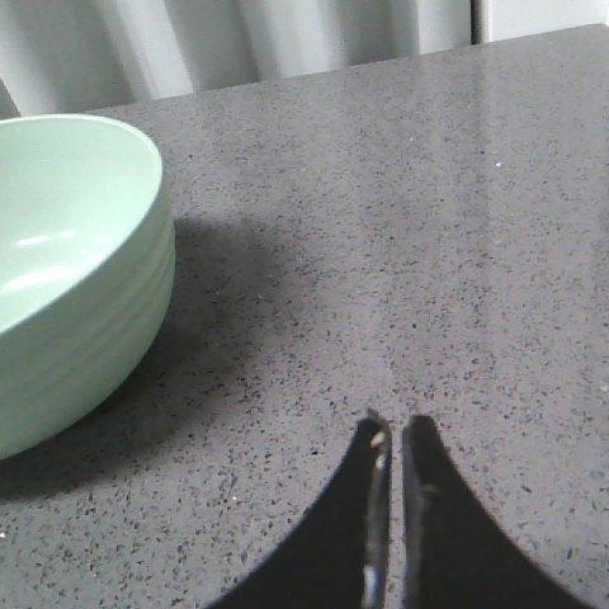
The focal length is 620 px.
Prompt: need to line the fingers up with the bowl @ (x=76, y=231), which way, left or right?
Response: left

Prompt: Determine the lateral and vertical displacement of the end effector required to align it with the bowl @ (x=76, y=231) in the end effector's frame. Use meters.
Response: left by 0.176; down by 0.022

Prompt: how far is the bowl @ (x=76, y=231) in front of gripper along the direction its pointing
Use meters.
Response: 0.250

